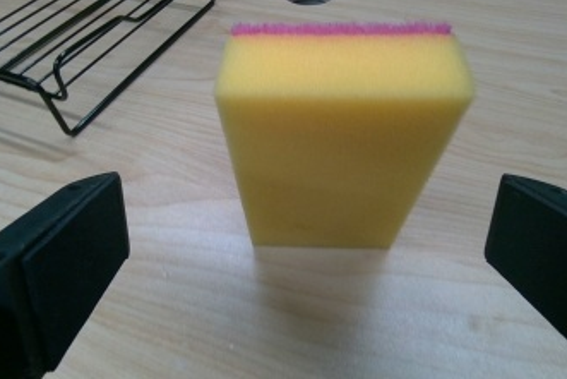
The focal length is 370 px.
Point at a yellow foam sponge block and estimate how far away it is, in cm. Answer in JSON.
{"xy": [345, 95], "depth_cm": 9.9}
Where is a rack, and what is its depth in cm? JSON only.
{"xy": [47, 42], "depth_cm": 32.3}
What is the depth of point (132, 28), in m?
0.330
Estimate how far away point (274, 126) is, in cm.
10.8
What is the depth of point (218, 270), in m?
0.182
